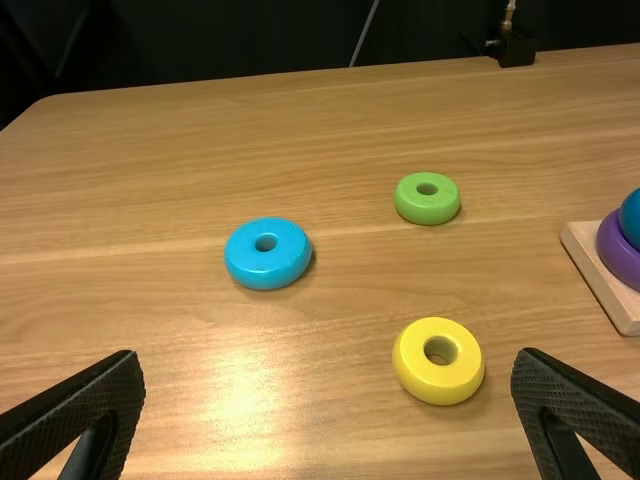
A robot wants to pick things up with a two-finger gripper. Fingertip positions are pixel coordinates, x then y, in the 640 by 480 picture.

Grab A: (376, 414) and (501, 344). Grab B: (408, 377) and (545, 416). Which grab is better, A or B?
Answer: A

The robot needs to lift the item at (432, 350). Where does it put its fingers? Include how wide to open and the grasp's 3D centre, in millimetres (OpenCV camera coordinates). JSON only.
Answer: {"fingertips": [[376, 349], [500, 390]], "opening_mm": 69, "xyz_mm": [62, 73, 217]}

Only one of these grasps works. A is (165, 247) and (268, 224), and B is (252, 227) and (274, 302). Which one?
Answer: B

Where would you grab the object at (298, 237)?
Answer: [[213, 273], [323, 246]]

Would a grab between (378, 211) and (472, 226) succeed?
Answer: No

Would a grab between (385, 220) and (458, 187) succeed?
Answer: Yes

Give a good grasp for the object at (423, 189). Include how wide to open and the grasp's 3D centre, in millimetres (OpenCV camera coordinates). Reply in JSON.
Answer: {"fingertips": [[381, 199], [472, 209]], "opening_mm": 74, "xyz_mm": [84, -27, 322]}

